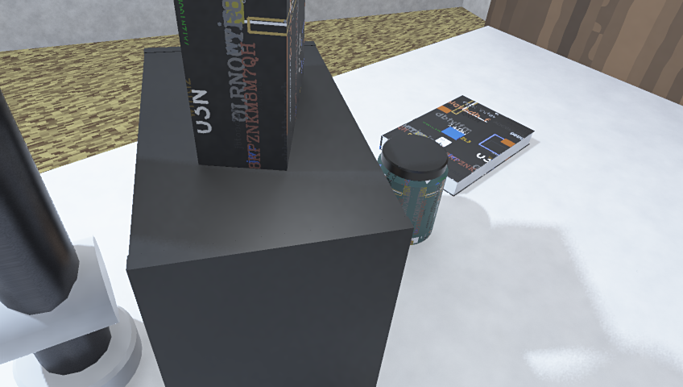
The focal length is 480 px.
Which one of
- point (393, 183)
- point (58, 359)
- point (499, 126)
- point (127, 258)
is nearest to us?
point (127, 258)

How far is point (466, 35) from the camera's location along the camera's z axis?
1216 millimetres

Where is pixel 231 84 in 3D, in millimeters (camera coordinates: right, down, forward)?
(-65, -64, 282)

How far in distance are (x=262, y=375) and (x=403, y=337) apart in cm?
22.0

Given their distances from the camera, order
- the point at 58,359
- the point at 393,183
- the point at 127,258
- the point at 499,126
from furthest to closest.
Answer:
the point at 499,126
the point at 393,183
the point at 58,359
the point at 127,258

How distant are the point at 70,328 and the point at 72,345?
0.038 m

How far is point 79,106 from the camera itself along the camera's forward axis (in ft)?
8.343

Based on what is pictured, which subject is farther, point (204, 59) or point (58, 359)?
point (58, 359)

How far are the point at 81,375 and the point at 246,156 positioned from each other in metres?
0.286

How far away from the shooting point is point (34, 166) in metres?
0.310

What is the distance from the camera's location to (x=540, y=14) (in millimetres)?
1162

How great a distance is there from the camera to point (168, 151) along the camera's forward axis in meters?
0.331

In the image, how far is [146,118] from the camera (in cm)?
36.1

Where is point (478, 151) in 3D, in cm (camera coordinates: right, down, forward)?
(22.1, -6.8, 77.3)

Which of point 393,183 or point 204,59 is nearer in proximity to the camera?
point 204,59

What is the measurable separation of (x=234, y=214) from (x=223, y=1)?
4.72 inches

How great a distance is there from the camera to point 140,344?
490mm

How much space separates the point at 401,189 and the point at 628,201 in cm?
41.7

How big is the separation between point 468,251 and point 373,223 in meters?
0.385

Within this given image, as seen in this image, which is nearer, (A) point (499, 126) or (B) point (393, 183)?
(B) point (393, 183)

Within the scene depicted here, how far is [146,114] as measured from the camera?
36.5 cm

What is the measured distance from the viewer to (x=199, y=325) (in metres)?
0.296

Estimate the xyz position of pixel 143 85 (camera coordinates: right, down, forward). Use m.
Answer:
(-0.164, -0.089, 0.397)
